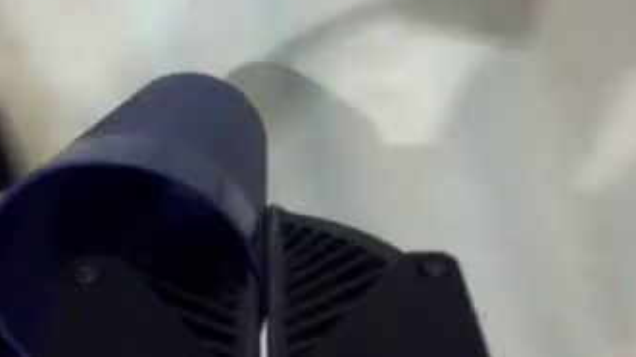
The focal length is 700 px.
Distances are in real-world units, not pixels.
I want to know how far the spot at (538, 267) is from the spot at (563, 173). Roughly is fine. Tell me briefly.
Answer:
Around 0.05 m, point to point.
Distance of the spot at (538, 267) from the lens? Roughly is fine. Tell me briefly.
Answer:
Roughly 0.33 m from the viewpoint.
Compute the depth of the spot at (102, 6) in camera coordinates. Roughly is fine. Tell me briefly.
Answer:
0.34 m or so.
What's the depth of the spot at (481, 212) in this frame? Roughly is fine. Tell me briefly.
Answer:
I'd estimate 0.33 m.
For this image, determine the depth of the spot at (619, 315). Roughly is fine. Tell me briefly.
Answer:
Roughly 0.33 m.
